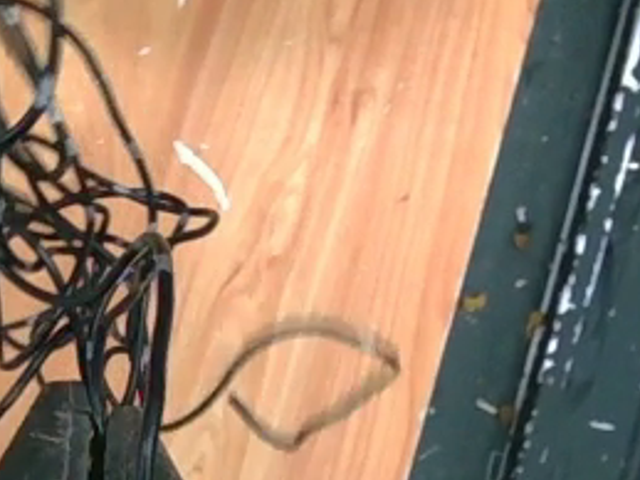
Input: Is point 260,382 more than 20 cm from where the picture was taken? True or false?
Output: True
Input: Report the depth value at point 609,345. Roughly is fine.
Output: Around 45 cm.
Input: depth from camera for point 174,162
Roughly is fine.
Output: Roughly 43 cm from the viewpoint.
Input: Please give distance of point 263,315 from point 147,162. Roughly is fine.
Output: ~8 cm
Input: How far off is point 147,162 from whoever took this picture? Roughly is fine.
Output: 43 cm.
Input: How far from the camera would you say point 263,315 is? Roughly is fine.
Output: About 43 cm from the camera.
